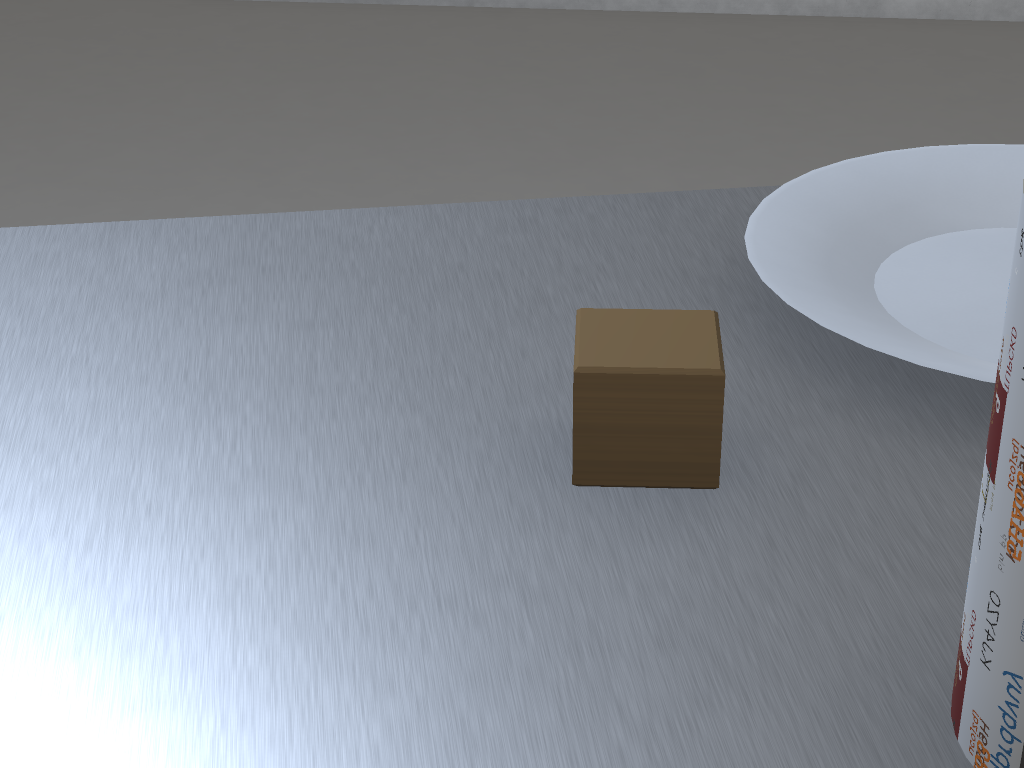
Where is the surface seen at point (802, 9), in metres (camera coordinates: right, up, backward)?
(0.643, 0.829, -3.840)

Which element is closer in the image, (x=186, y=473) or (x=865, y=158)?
(x=186, y=473)

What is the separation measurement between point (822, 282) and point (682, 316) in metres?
0.094

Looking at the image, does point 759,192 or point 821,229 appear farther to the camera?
point 759,192

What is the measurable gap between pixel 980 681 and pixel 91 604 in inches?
8.08

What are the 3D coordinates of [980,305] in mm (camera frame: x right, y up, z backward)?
(148, 25, -547)

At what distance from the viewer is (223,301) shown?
56.4cm

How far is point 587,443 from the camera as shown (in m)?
0.452

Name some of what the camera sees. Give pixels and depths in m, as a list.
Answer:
- block (647, 398): 0.445 m

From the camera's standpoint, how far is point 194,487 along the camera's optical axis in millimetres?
460

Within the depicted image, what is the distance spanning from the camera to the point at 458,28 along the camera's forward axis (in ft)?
12.389

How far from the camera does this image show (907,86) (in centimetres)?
340.1

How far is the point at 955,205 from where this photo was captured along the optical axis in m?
0.609

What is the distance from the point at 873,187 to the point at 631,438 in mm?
204

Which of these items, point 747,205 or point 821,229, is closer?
point 821,229

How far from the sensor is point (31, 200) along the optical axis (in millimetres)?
2898

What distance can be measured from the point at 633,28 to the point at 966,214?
324.1 cm

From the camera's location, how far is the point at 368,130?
319.5 cm
